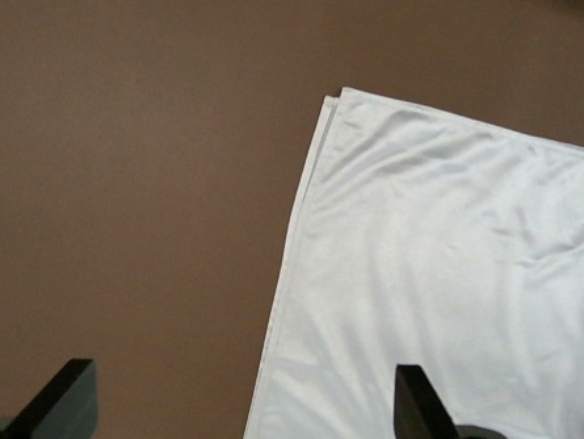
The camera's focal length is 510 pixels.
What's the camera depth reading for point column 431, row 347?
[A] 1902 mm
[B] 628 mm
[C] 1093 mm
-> [B]
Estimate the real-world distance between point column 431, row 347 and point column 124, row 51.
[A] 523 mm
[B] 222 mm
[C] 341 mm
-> [A]
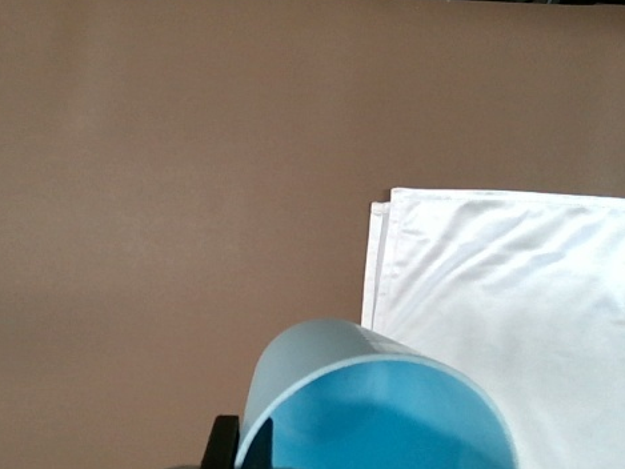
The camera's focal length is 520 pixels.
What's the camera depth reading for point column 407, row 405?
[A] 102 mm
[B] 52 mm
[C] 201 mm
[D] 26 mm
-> [C]
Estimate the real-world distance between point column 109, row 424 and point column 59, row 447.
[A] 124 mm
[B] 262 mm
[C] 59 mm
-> [C]
